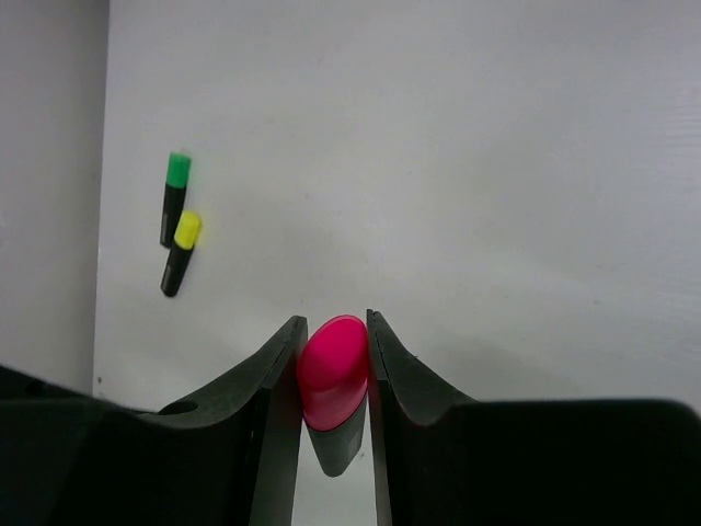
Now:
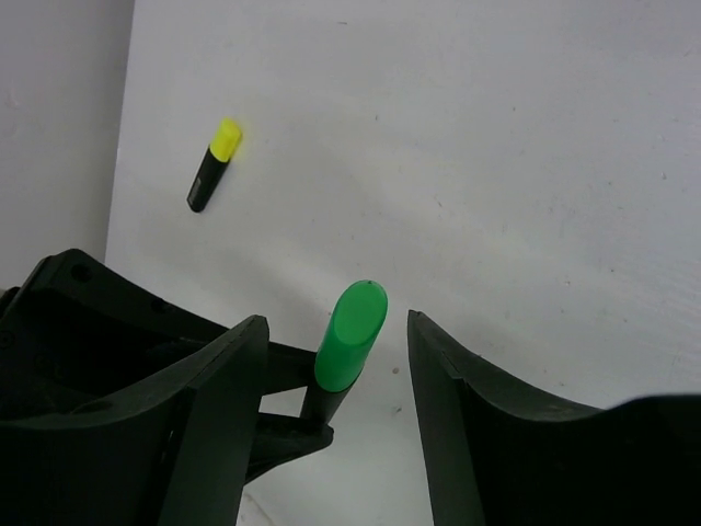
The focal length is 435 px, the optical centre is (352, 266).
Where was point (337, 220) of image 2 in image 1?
[288, 285]
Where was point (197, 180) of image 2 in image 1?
[167, 268]
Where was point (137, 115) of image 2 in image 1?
[112, 219]
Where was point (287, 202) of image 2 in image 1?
[245, 276]
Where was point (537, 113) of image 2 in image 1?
[425, 170]
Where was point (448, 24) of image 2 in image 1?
[348, 110]
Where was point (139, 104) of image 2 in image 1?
[113, 209]
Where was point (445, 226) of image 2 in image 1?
[373, 275]
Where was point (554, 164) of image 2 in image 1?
[446, 210]
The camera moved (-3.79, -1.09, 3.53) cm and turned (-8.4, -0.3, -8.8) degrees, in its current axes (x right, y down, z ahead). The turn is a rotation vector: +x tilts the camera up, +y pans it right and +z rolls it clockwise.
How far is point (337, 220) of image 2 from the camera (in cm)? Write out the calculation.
Match in image 1: (288, 285)
Lens distortion: small
Without the rotation = (288, 285) rotated by (8.4, 0.3, 8.8) degrees = (293, 211)
Parallax in x = 293 - 337 = -44 px
Pixels from centre = 293 - 352 = -59 px
Depth = (focal length * move right - pixels from centre * move ahead) / parallax = (435 * (-3.79) - (-59) * 3.53) / (-44) = (-1648.65 - (-208.27)) / (-44) = -1440.38 / (-44) = 32.7 cm
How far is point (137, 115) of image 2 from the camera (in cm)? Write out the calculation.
Match in image 1: (112, 219)
Lens distortion: small
Without the rotation = (112, 219) rotated by (8.4, 0.3, 8.8) degrees = (122, 116)
Parallax in x = 122 - 137 = -15 px
Pixels from centre = 122 - 352 = -230 px
Depth = (focal length * move right - pixels from centre * move ahead) / parallax = (435 * (-3.79) - (-230) * 3.53) / (-15) = (-1648.65 - (-811.9)) / (-15) = -836.75 / (-15) = 55.8 cm
